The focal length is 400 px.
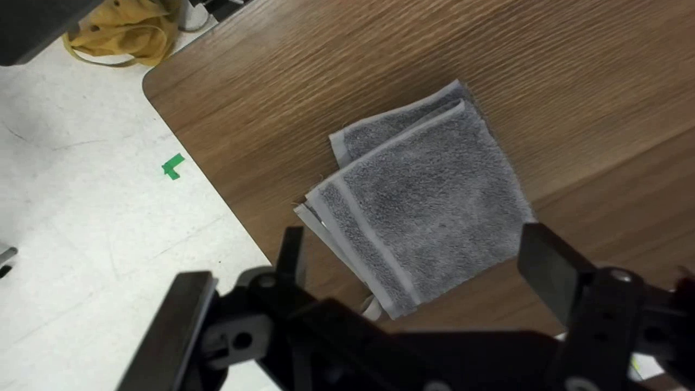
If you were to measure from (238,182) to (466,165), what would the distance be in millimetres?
215

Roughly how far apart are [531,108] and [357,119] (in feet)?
0.504

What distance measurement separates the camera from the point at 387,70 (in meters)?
0.345

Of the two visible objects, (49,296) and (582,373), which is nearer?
(582,373)

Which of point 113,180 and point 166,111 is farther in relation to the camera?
point 113,180

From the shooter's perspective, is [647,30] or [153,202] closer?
[647,30]

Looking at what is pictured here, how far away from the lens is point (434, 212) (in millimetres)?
341

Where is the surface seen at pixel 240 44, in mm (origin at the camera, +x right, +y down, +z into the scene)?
(-92, -130, 341)

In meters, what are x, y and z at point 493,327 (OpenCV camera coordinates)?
(0.156, 0.140, 0.429)

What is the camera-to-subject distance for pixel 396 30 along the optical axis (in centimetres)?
33.3

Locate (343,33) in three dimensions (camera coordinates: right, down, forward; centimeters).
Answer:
(-0.4, -13.8, 33.5)

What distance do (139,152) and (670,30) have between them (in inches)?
45.37

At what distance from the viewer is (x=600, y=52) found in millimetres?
331

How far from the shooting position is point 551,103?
348mm

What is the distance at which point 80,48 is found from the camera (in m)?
0.954

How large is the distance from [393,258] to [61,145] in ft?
3.742

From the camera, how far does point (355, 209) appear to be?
1.209 feet

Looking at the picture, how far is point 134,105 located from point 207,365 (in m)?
1.130

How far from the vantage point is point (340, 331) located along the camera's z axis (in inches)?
3.40

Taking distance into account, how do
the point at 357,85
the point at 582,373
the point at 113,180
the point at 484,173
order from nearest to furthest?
the point at 582,373
the point at 484,173
the point at 357,85
the point at 113,180

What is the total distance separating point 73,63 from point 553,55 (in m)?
1.140

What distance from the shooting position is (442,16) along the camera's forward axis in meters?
0.327

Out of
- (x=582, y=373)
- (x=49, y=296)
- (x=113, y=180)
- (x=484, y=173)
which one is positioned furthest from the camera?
(x=49, y=296)
